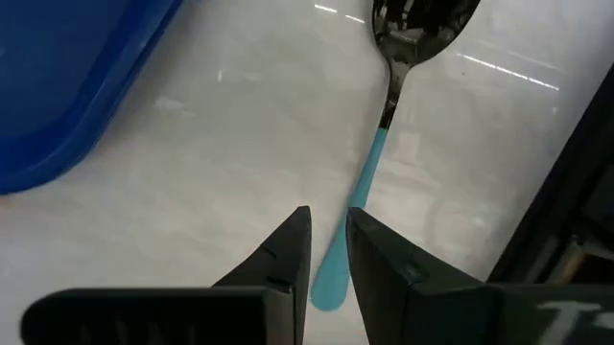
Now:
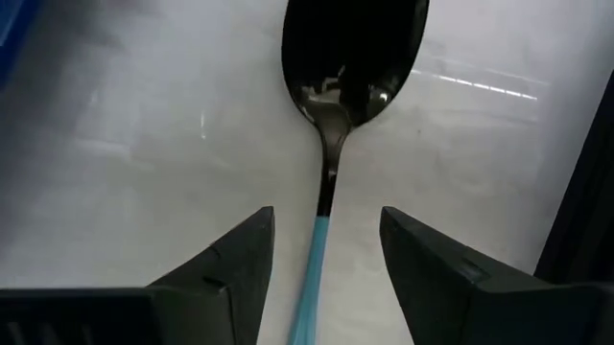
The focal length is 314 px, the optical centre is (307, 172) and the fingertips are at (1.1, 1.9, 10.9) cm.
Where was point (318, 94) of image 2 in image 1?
[399, 30]
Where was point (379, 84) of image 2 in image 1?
[447, 24]
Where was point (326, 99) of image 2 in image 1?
[405, 36]
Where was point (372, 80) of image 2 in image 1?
[442, 19]
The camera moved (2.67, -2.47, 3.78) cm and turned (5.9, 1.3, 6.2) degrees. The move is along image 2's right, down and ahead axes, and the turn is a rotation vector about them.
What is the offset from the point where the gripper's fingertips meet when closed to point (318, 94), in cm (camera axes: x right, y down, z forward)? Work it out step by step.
Match in image 1: (399, 30)
Lens distortion: small
With the camera's turn undone = (399, 30) rotated by (-5.9, -1.3, -6.2) degrees = (374, 60)
Disparity in x = 374 − 318 = 56 px
Pixels from centre = 374 − 307 = 67 px
Depth = (focal length × move right − pixels from centre × move ahead) / disparity = (314 × 2.67 − 67 × 3.78) / 56 = (838.38 − 253.26) / 56 = 585.12 / 56 = 10.4 cm
Right of the camera = (x − centre x) × depth / focal length = (318 − 307) × 10.4 / 314 = 0.4 cm
Down from the camera = (y − centre y) × depth / focal length = (94 − 172) × 10.4 / 314 = -2.6 cm
Offset = (right, down, depth) − fingertips = (0.4, -2.6, 10.4) − (1.1, 1.9, 10.9) = (-0.7, -4.5, -0.5) cm
If I closed now, would that point be between the fingertips? no
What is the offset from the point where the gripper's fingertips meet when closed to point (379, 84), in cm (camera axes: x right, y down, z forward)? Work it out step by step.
Match in image 1: (447, 24)
Lens distortion: small
With the camera's turn undone = (447, 24) rotated by (-5.9, -1.3, -6.2) degrees = (419, 50)
Disparity in x = 419 − 379 = 40 px
Pixels from centre = 419 − 307 = 112 px
Depth = (focal length × move right − pixels from centre × move ahead) / disparity = (314 × 2.67 − 112 × 3.78) / 40 = (838.38 − 423.36) / 40 = 415.02 / 40 = 10.4 cm
Right of the camera = (x − centre x) × depth / focal length = (379 − 307) × 10.4 / 314 = 2.4 cm
Down from the camera = (y − centre y) × depth / focal length = (84 − 172) × 10.4 / 314 = -2.9 cm
Offset = (right, down, depth) − fingertips = (2.4, -2.9, 10.4) − (1.1, 1.9, 10.9) = (1.3, -4.8, -0.5) cm
If I closed now, would that point be between the fingertips? no
